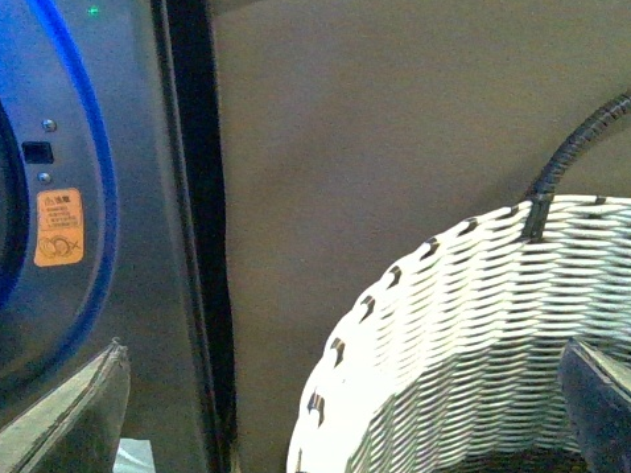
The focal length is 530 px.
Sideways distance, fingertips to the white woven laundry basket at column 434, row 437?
right: 104 mm
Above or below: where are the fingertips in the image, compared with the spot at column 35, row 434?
above
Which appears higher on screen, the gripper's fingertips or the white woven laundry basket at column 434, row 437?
the gripper's fingertips
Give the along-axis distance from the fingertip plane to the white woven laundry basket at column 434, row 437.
approximately 199 mm
